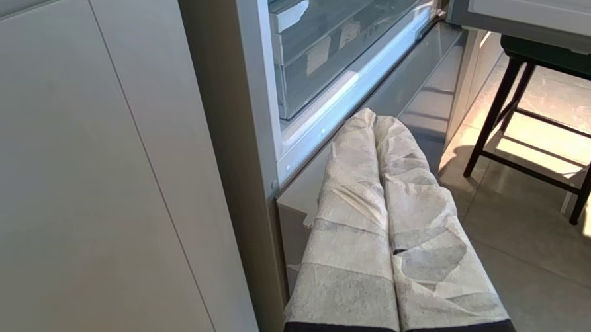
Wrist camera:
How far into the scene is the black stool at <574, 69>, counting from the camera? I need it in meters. About 1.104 m.
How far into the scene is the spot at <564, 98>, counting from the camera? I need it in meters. About 1.866 m.
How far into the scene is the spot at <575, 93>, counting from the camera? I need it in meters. About 1.890 m.
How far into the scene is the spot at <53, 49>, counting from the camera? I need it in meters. About 0.272 m.
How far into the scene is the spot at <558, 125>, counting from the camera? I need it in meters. About 1.577 m.
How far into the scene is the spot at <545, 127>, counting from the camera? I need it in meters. About 1.698 m.
